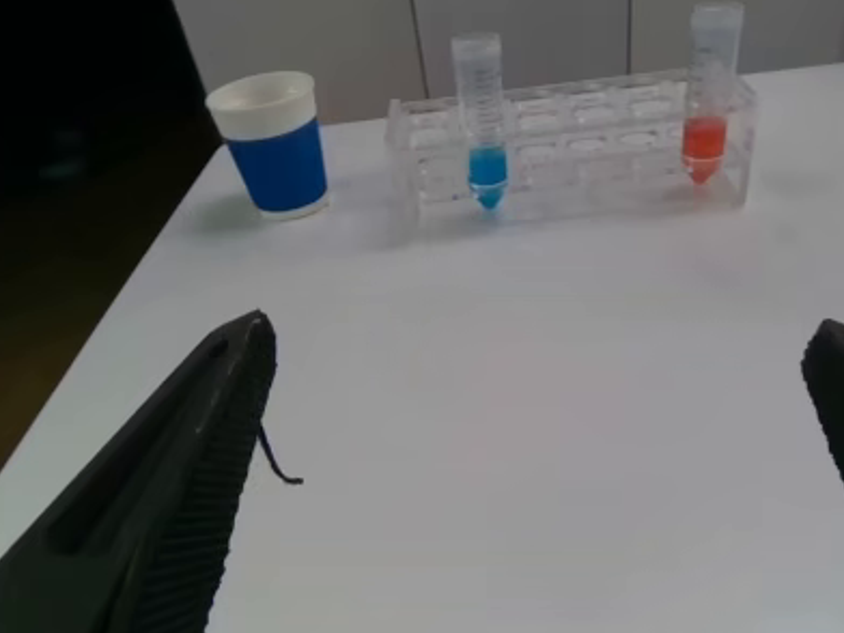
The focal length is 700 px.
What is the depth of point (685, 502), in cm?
29.6
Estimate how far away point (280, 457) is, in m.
0.34
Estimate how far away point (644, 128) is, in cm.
44.8
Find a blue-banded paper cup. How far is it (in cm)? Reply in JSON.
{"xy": [259, 147], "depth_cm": 49.2}
